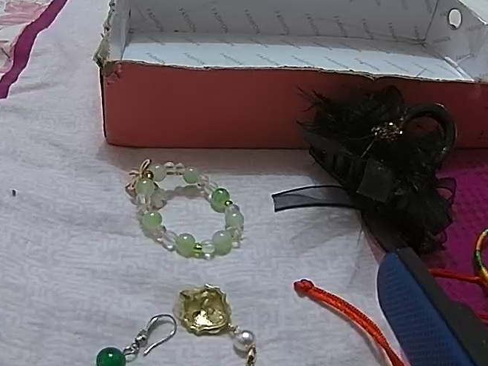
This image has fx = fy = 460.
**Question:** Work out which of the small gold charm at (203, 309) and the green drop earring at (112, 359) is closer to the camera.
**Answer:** green drop earring

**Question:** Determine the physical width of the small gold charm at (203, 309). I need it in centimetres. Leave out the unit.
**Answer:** 1.9

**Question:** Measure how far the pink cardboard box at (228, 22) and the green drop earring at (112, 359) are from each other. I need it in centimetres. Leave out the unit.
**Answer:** 28.8

